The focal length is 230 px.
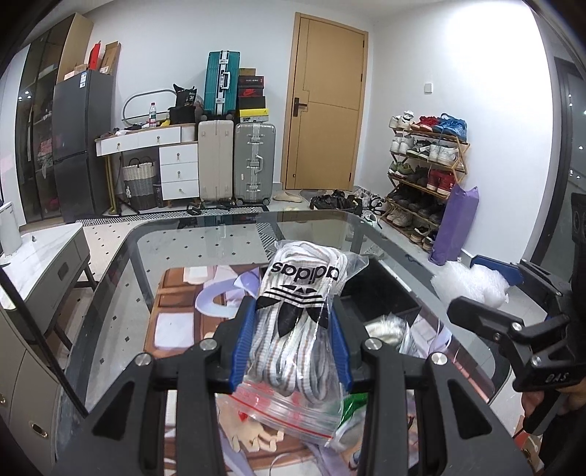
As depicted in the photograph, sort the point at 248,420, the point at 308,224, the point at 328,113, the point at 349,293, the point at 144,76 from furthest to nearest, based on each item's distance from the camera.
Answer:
1. the point at 328,113
2. the point at 144,76
3. the point at 308,224
4. the point at 349,293
5. the point at 248,420

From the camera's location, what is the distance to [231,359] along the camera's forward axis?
0.237ft

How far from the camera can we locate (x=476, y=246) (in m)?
1.239

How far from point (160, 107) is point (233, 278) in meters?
2.140

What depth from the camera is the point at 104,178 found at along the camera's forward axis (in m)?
1.515

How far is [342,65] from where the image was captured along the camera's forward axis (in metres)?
1.919

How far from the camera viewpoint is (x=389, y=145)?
2.051 meters

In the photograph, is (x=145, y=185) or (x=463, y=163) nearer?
(x=463, y=163)

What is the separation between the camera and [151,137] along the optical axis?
4.667ft

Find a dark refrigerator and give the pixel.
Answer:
(79, 143)

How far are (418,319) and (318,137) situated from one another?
2.397m

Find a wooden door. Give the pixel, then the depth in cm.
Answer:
(324,106), 214.2 cm

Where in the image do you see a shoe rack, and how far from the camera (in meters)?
(426, 171), 1.458 meters

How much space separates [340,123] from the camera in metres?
2.288

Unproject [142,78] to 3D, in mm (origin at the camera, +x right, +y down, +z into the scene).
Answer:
(-1474, -1625, 1383)

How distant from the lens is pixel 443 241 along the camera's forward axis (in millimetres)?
1279

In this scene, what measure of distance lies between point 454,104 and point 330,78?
1.393 m

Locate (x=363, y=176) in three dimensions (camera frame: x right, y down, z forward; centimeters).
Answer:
(86.9, -81.3, 254.3)

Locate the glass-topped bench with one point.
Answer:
(190, 234)

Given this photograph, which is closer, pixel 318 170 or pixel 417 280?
pixel 417 280

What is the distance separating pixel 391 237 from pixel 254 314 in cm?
169.5
